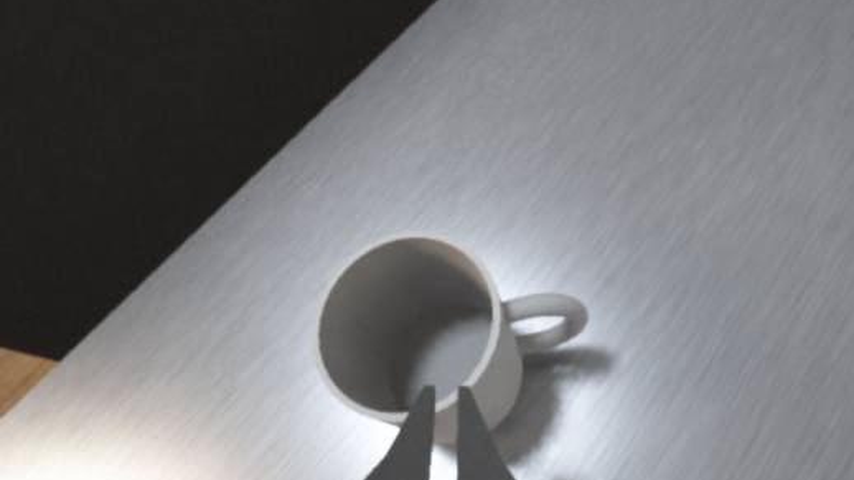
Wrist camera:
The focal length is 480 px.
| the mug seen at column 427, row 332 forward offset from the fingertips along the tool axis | 11.4cm |
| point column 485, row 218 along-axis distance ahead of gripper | 17.4cm |
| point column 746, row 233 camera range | 27.8cm |
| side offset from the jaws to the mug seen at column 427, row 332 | left: 1.6cm |
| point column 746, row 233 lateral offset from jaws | right: 17.0cm |
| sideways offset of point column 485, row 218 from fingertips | right: 2.0cm |
